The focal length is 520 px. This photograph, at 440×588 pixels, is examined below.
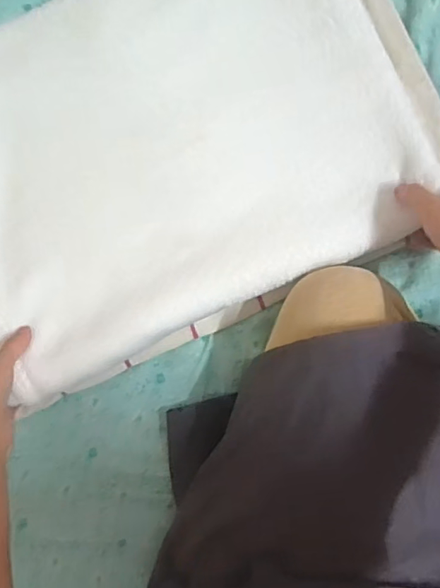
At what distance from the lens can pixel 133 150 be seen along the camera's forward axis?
539mm

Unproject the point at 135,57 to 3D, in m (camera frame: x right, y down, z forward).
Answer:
(-0.088, -0.244, 0.547)

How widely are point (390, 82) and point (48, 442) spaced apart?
0.53 m

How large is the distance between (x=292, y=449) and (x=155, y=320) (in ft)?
0.59

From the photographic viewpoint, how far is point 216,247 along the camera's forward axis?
0.52 metres

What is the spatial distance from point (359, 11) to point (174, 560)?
0.59 metres

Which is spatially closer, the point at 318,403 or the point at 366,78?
the point at 318,403

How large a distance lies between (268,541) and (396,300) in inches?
10.03

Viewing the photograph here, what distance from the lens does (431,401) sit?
0.46 m

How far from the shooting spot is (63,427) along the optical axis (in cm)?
58.8

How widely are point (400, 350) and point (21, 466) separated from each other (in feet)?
1.42

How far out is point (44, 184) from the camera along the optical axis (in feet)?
1.81

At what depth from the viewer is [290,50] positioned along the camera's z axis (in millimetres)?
532

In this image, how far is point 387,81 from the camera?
0.52m

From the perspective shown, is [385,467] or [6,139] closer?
[385,467]

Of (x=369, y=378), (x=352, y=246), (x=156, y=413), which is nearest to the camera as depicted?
(x=369, y=378)

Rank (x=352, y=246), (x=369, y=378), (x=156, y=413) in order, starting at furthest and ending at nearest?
(x=156, y=413) → (x=352, y=246) → (x=369, y=378)

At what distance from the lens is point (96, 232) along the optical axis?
1.768 feet

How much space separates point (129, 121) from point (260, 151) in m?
0.14

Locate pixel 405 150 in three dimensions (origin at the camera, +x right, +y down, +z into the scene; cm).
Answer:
(17.5, -13.4, 49.9)

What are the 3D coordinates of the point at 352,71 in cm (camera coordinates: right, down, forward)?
(12.9, -21.8, 52.3)

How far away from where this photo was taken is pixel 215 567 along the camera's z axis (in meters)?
0.49

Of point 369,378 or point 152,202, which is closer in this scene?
point 369,378
